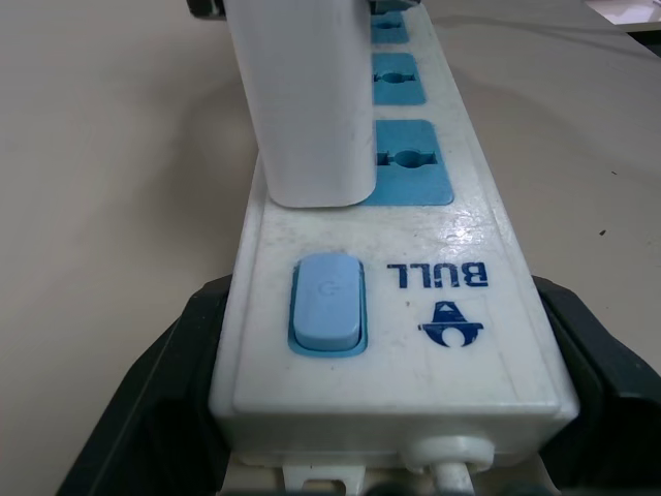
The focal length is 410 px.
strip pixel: [392, 300]
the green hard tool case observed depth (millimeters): Can't see any green hard tool case
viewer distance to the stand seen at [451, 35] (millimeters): Can't see any stand
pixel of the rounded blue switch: [327, 304]
